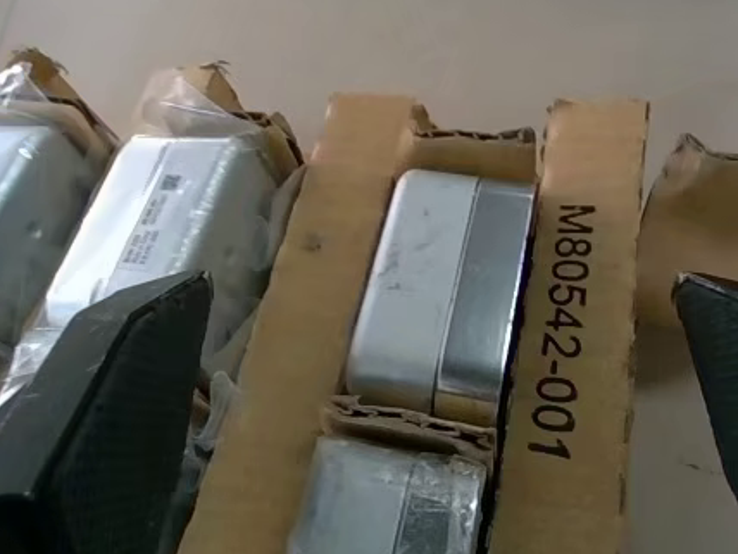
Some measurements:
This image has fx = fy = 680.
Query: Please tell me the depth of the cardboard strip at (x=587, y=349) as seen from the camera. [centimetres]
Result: 10.2 cm, roughly.
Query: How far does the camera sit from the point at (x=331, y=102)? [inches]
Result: Approximately 5.3 in.
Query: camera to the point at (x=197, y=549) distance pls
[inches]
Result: 3.8 in.
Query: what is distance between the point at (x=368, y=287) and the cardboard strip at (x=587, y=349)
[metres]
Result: It's about 0.034 m.
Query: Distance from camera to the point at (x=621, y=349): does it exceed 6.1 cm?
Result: Yes
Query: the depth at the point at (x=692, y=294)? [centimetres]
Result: I'd say 10.2 cm.
